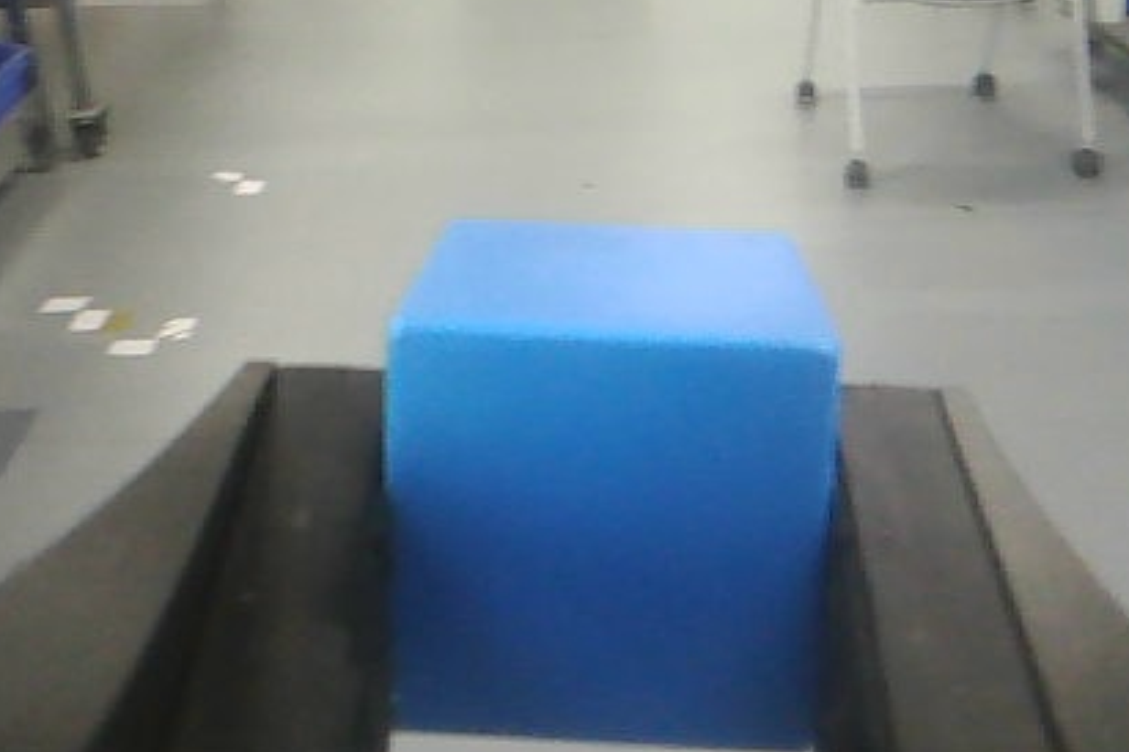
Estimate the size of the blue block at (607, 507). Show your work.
True size ≈ 4.0 cm
Opposite edges: (597, 739), (620, 229)
Apparent size = √((620 - 597)² + (739 - 229)²) = 511 px
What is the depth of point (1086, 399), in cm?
197.3
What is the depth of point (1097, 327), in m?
2.160
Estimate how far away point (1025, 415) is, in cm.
192.9
